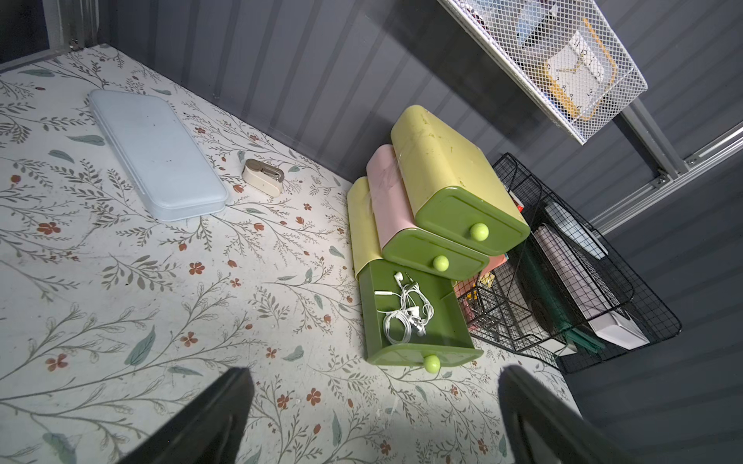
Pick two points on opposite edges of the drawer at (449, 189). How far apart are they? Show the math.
Real size ~ 25.6 cm
Endpoints: (402, 114), (491, 255)
Apparent size = sqrt((491 - 402)**2 + (255 - 114)**2) = 167 px
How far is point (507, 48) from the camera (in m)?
0.38
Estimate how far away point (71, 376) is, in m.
0.21
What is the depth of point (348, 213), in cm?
51.3
